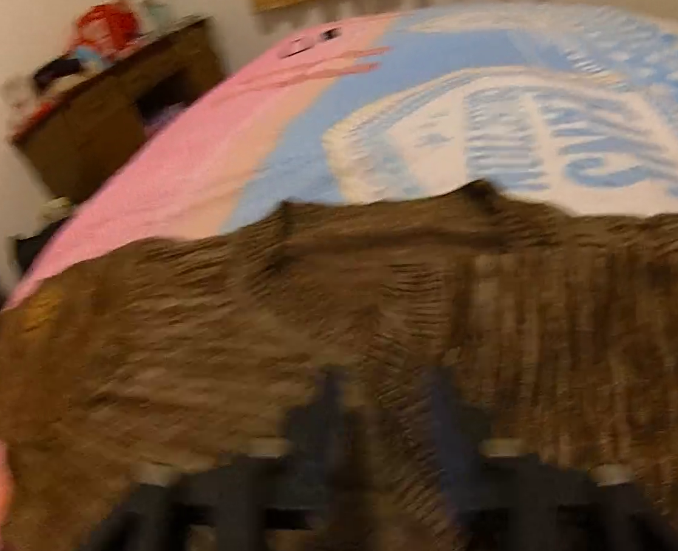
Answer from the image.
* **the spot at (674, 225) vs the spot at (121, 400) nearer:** the spot at (674, 225)
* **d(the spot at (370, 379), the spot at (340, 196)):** 13.2 cm
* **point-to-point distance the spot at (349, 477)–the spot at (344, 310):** 7.4 cm
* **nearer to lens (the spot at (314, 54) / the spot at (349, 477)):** the spot at (349, 477)
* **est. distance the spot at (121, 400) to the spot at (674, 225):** 29.1 cm
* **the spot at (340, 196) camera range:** 23.4 cm
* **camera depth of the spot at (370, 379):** 13.8 cm
